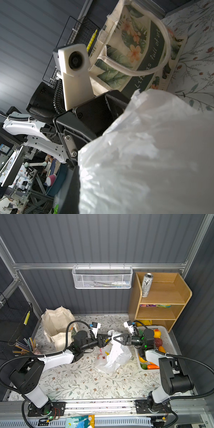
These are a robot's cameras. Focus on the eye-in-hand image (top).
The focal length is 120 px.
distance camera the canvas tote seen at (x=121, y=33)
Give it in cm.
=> Its depth is about 30.1 cm.
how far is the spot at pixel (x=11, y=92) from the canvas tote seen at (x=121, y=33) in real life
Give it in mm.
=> Roughly 738 mm.
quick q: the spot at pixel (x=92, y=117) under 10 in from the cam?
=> Yes
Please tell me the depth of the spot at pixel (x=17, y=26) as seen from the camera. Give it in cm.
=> I'd say 56.3 cm.
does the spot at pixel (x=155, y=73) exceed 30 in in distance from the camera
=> No
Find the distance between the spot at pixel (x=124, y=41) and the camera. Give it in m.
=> Estimated at 0.310 m.
